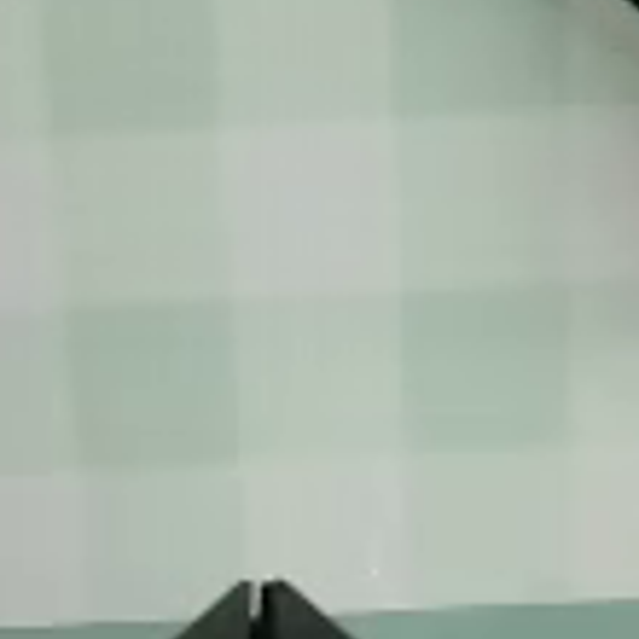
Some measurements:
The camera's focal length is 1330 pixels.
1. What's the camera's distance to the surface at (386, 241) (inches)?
12.8 in
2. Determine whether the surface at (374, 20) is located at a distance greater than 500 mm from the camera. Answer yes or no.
No
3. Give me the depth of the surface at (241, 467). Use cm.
33.4 cm
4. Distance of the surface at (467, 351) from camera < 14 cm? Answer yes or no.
No
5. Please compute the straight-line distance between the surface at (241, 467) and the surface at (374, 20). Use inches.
4.5 in
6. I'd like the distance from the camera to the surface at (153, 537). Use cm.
33.6 cm
